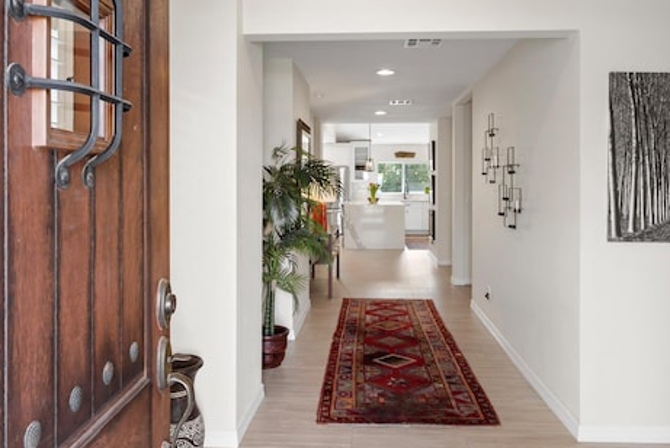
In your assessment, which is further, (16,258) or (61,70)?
(61,70)

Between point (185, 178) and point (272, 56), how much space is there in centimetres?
206

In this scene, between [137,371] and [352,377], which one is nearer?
[137,371]

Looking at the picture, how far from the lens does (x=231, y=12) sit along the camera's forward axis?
2.60 metres

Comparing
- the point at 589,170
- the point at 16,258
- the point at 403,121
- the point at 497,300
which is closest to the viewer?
the point at 16,258

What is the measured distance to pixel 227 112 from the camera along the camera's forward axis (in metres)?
2.61

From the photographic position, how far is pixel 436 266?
26.9 feet

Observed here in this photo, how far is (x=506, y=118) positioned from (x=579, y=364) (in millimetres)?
2068

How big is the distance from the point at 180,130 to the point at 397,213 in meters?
8.24

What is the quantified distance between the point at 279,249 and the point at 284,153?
99cm

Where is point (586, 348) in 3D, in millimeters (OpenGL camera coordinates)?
(1304, -643, -2668)

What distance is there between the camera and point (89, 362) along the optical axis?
776 millimetres

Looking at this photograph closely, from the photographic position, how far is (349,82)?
5339 millimetres

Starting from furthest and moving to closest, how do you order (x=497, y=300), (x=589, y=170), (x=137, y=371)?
(x=497, y=300) → (x=589, y=170) → (x=137, y=371)

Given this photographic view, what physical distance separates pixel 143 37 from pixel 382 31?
76.3 inches

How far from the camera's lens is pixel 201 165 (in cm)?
263

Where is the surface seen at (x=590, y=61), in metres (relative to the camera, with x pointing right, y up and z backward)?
(1.31, 0.83, -2.60)

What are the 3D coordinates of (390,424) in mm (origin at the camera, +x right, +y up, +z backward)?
(305, -1092, -2866)

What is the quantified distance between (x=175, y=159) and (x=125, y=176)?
1814 millimetres

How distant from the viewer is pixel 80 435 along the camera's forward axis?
2.47ft

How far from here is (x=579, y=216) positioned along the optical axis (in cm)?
265

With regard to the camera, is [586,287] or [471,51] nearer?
[586,287]

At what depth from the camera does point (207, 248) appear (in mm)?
2656
